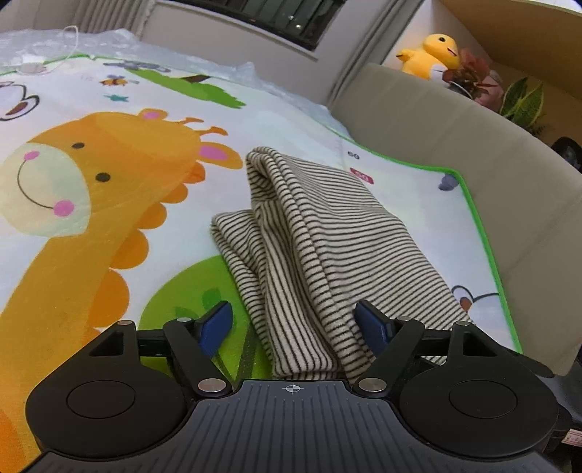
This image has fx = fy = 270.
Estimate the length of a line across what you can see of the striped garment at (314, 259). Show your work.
True size ~ 12.7 cm
Endpoints: (241, 298), (396, 216)
Size in the image = sqrt((396 - 241)**2 + (298 - 216)**2) = 175 px
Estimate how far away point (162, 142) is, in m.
0.260
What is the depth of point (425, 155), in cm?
60.4
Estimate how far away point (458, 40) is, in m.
0.908
